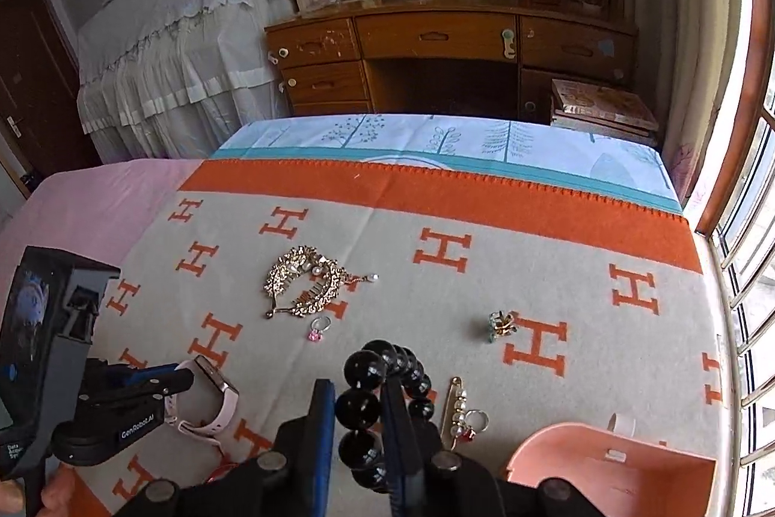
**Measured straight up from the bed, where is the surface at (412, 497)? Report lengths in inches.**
6.1

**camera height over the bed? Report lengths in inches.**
9.3

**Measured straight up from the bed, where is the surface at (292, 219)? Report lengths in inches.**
0.0

